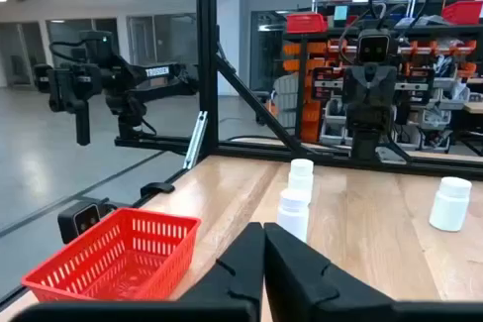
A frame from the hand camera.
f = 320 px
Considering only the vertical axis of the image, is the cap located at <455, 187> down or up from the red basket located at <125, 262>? up
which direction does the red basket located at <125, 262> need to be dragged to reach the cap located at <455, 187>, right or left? right
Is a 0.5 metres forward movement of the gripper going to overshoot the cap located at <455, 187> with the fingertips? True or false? True
